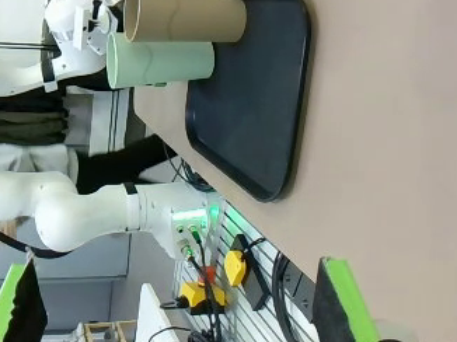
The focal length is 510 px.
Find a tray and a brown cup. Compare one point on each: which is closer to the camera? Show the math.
Tray: at (241, 111), depth ~ 70.3 cm
Brown cup: at (160, 10), depth ~ 63.6 cm
Depths: 63.6 < 70.3
Closer to the camera: brown cup
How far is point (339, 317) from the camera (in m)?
0.111
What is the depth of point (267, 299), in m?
0.893
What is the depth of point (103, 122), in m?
4.695
